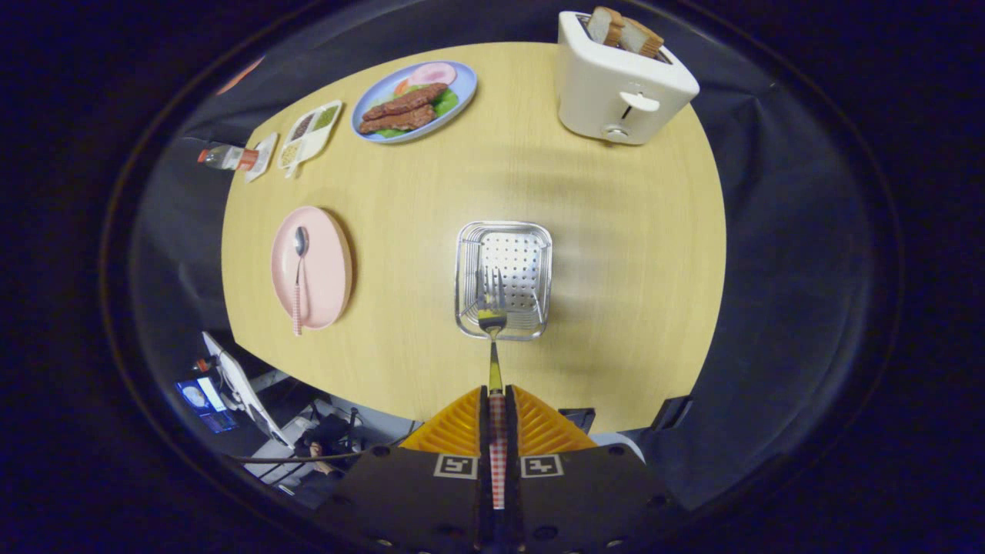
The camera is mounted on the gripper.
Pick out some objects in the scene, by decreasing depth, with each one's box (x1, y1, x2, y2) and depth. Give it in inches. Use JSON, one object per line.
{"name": "pink plate", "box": [271, 206, 352, 329], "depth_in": 12.4}
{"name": "metal wire basket", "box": [455, 222, 553, 341], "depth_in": 11.1}
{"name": "green lettuce", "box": [375, 85, 459, 138], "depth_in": 9.8}
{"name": "grilled meat", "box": [359, 103, 436, 134], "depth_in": 9.3}

